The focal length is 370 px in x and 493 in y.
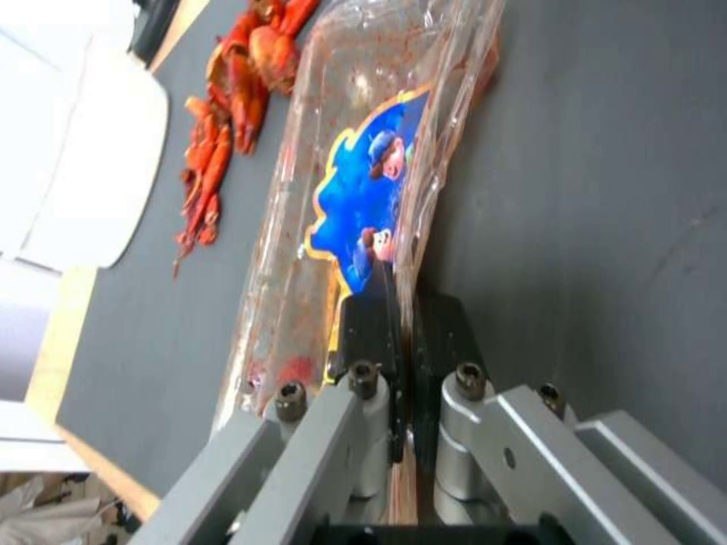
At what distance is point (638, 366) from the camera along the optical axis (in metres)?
0.10

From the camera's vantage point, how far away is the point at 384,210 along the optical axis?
5.60 inches

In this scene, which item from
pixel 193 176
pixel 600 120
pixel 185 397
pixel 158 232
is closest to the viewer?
pixel 600 120

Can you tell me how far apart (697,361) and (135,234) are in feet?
1.60

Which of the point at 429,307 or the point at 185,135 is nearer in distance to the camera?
the point at 429,307

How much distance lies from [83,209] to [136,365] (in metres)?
0.14

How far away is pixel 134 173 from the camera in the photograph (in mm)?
395

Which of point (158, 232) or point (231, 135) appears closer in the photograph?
point (231, 135)

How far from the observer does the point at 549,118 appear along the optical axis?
5.00 inches

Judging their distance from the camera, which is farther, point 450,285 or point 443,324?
point 450,285

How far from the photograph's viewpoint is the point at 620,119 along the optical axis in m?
0.11

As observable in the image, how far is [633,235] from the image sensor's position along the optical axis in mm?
103

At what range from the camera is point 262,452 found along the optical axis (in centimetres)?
7.8

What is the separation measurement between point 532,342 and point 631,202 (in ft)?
0.13

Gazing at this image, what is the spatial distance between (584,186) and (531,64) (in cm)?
4.4

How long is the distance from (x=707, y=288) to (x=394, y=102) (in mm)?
107

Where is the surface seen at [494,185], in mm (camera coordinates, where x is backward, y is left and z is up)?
(-135, -48, 24)

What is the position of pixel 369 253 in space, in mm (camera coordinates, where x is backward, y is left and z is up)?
(-142, -2, 6)

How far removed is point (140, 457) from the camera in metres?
0.29

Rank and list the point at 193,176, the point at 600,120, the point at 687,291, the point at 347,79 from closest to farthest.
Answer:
1. the point at 687,291
2. the point at 600,120
3. the point at 347,79
4. the point at 193,176

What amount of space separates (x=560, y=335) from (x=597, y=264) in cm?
1.9

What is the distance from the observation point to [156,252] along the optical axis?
36.5cm

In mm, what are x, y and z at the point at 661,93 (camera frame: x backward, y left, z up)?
(-106, -86, 39)
